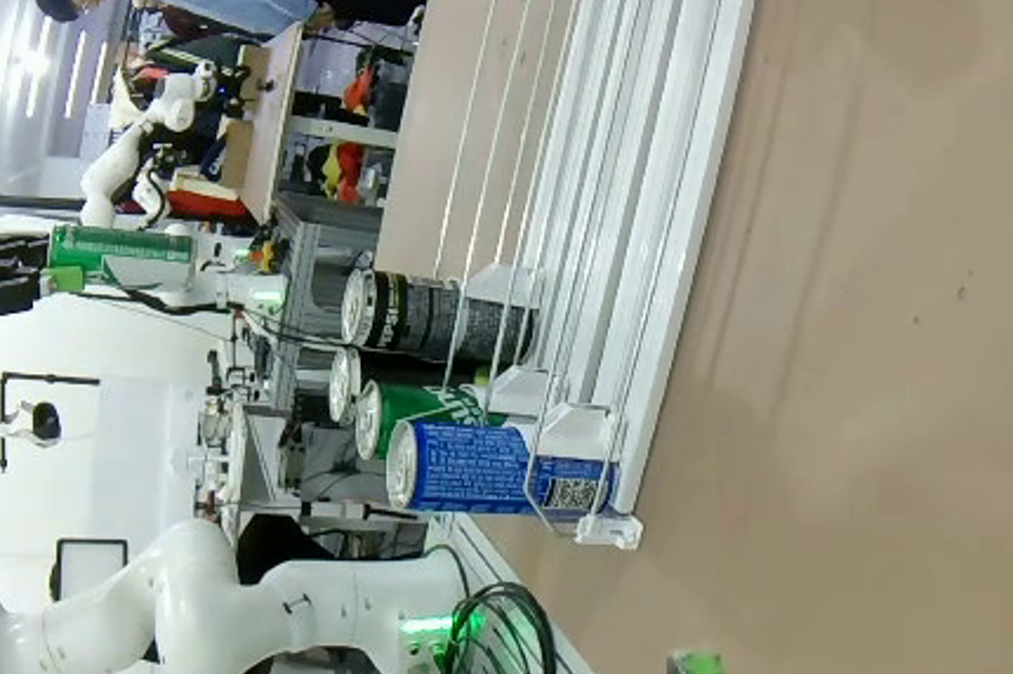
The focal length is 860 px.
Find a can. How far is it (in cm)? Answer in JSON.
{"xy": [439, 465], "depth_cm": 47.6}
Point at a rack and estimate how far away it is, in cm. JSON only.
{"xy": [575, 227], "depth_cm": 60.1}
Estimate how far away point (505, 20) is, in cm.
77.0
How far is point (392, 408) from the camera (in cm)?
54.4
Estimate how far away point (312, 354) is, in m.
2.948
